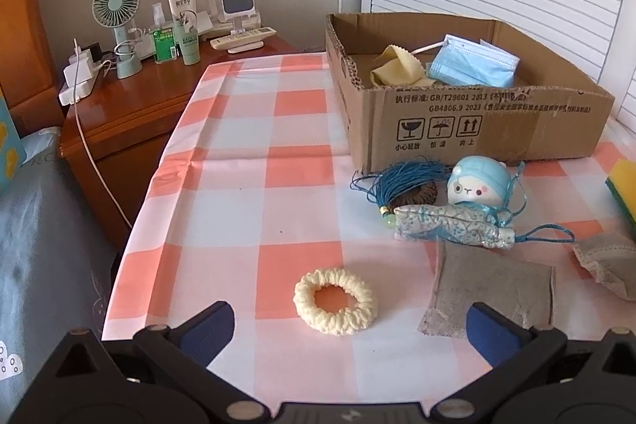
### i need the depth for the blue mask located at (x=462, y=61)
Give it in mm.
approx. 341 millimeters

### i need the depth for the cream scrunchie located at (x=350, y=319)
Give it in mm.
approx. 186 millimeters

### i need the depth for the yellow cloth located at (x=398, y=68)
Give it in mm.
approx. 343 millimeters

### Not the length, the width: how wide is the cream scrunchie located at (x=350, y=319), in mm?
approx. 46 millimeters

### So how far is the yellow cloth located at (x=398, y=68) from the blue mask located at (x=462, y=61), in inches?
approx. 2.8 inches

